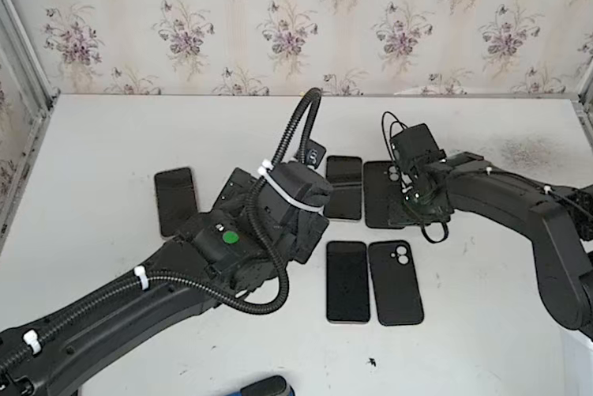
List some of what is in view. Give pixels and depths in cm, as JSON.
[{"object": "blue black stapler", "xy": [273, 394], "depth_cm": 78.7}]
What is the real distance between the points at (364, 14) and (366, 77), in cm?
15.1
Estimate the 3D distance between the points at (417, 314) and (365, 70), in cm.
54.5
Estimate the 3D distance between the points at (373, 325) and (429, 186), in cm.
27.1
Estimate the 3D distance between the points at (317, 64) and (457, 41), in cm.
29.6
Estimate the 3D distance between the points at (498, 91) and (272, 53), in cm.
51.1
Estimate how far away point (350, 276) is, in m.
0.96
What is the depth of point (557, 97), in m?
1.29
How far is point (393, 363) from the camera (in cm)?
87.1
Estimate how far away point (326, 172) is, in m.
1.10
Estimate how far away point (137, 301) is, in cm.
48.3
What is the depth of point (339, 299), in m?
0.93
